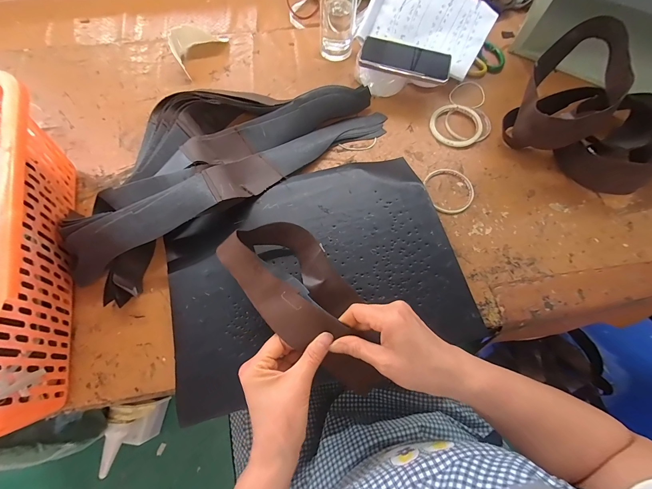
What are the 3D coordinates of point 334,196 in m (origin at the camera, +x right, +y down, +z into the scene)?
(0.013, -0.077, 0.456)

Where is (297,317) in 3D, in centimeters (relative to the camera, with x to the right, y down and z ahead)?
(-3.0, 7.7, 30.0)

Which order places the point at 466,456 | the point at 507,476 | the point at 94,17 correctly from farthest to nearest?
the point at 94,17 → the point at 466,456 → the point at 507,476

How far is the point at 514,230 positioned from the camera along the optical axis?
1.525 feet

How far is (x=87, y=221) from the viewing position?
360mm

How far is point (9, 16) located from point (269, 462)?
1053 millimetres

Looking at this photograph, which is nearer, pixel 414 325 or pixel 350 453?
pixel 414 325

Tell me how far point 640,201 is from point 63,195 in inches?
36.54

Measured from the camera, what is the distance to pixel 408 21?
55.7 cm

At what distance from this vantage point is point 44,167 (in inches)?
15.25

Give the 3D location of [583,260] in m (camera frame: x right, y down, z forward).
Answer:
(0.405, 0.025, 0.447)

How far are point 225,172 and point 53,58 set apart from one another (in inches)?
19.54

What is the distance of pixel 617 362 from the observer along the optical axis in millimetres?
1007

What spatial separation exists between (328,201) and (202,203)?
0.185m

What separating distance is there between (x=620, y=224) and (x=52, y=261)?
2.784ft

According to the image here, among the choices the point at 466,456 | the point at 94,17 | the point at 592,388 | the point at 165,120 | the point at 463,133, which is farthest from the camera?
the point at 592,388

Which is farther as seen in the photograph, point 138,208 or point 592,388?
point 592,388

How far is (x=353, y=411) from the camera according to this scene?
44.6cm

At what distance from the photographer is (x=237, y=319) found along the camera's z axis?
0.386 meters

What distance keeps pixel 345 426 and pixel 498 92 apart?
659 mm

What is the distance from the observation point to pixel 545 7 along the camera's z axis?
0.523m

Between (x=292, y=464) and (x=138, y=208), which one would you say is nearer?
(x=292, y=464)

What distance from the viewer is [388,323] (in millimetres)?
270
